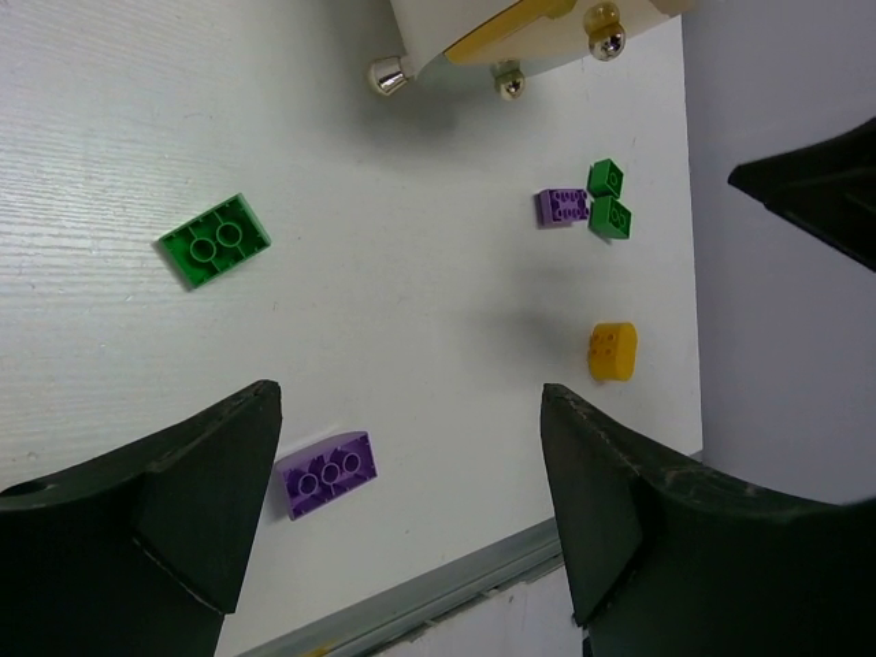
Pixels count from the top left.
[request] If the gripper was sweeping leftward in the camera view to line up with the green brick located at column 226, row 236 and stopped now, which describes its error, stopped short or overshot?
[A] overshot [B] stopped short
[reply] B
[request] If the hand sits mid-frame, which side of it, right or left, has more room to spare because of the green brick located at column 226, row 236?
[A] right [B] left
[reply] A
